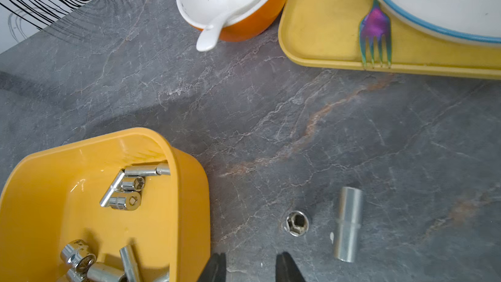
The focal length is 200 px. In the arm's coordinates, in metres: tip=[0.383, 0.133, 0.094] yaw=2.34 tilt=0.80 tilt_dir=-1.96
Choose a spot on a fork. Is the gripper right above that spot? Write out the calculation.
Fork: at (374, 26)
Where the gripper would land: (289, 237)
Offset right in the image ≈ 0.082 m
Offset up in the image ≈ 0.162 m
Image right, in the arm's axes = (cos(yaw), sin(yaw)) = (cos(2.34), sin(2.34)) = (-0.696, 0.718)
Image up, in the arm's axes = (-sin(yaw), cos(yaw)) = (-0.718, -0.696)
Move = offset right · image right + offset up · image up = 0.082 · (-0.696, 0.718) + 0.162 · (-0.718, -0.696) = (-0.173, -0.054) m
New position = tip + move = (0.383, 0.133) + (-0.173, -0.054) = (0.210, 0.079) m
Length of the move = √((-0.173)² + (-0.054)²) = 0.181 m
Lined up (within 0.02 m)? 0.181 ≥ 0.02, so no
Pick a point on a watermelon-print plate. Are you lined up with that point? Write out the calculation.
Watermelon-print plate: at (484, 4)
Where the gripper would land: (289, 237)
Offset right in the image ≈ 0.146 m
Offset up in the image ≈ 0.154 m
Image right, in the arm's axes = (cos(yaw), sin(yaw)) = (cos(2.34), sin(2.34)) = (-0.696, 0.718)
Image up, in the arm's axes = (-sin(yaw), cos(yaw)) = (-0.718, -0.696)
Move = offset right · image right + offset up · image up = 0.146 · (-0.696, 0.718) + 0.154 · (-0.718, -0.696) = (-0.212, -0.002) m
New position = tip + move = (0.383, 0.133) + (-0.212, -0.002) = (0.171, 0.131) m
Length of the move = √((-0.212)² + (-0.002)²) = 0.212 m
Lined up (within 0.02 m)? 0.212 ≥ 0.02, so no
